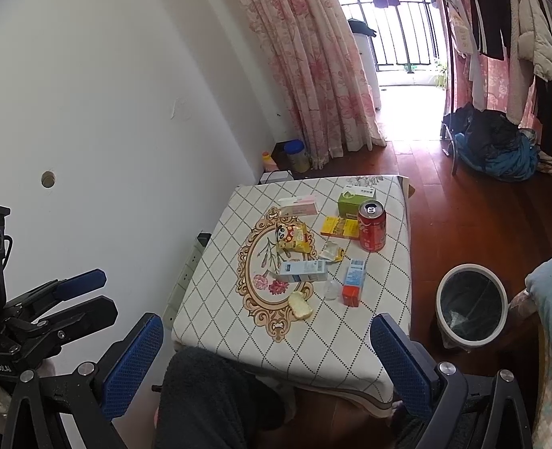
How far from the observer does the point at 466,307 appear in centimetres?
64.1

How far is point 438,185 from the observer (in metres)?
1.14

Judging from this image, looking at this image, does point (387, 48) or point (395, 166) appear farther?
point (387, 48)

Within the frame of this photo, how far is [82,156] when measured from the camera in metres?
0.53

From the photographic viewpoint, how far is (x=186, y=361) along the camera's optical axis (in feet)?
1.28

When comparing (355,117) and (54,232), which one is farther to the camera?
(355,117)

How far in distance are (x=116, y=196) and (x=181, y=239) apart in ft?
1.07

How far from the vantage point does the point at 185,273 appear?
91.7 cm

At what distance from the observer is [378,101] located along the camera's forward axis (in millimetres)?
1817

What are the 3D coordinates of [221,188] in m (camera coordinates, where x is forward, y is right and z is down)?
(1.167, -0.261, -0.176)

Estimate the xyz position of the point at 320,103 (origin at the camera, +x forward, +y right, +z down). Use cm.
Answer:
(129.5, 25.9, -69.4)

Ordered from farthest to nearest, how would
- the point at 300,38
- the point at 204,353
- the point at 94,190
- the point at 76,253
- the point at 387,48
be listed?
1. the point at 387,48
2. the point at 300,38
3. the point at 94,190
4. the point at 76,253
5. the point at 204,353

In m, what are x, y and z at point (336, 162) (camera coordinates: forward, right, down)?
(1.543, 0.392, -0.406)

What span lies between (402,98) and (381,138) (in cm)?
94.9

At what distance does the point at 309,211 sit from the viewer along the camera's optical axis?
66.8cm

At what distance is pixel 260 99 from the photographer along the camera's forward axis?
1542 millimetres

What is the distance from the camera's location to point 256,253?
25.66 inches

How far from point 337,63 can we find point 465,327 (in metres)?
1.38

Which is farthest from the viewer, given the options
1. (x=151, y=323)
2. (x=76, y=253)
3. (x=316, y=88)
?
(x=316, y=88)

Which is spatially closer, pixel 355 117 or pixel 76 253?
pixel 76 253

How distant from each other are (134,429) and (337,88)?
187.7cm

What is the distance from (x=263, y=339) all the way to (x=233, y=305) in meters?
0.12

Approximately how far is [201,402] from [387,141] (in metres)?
1.74
